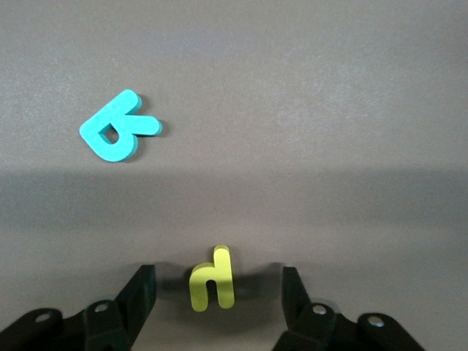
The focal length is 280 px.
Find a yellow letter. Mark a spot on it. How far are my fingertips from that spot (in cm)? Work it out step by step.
Where the fingertips would meet: pixel (218, 285), depth: about 16.4 cm
Yellow letter: pixel (218, 270), depth: about 14.9 cm
Forward = object depth - fingertip depth = 14.9 - 16.4 = -1.5 cm
Right of the fingertips: about 0.1 cm
Down from the fingertips: about -1.4 cm
Total distance = sqrt(forward^2 + right^2 + down^2) = sqrt((-1.5)^2 + 0.1^2 + (-1.4)^2) = 2.1 cm
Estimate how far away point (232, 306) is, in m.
0.160
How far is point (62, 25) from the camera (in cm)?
13.9
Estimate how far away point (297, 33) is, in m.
0.145
